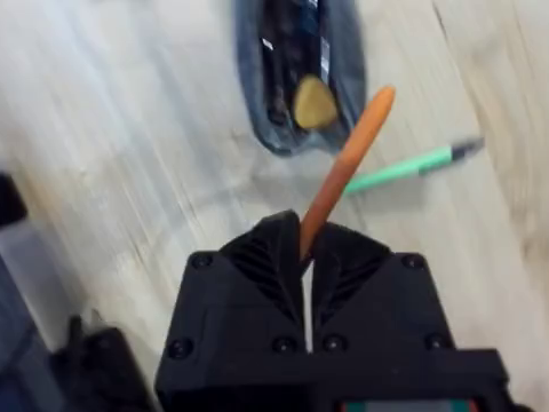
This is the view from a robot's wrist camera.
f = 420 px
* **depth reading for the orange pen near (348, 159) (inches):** 7.4
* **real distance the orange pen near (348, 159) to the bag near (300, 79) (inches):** 6.9
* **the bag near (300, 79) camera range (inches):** 13.4
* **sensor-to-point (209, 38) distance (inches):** 14.5
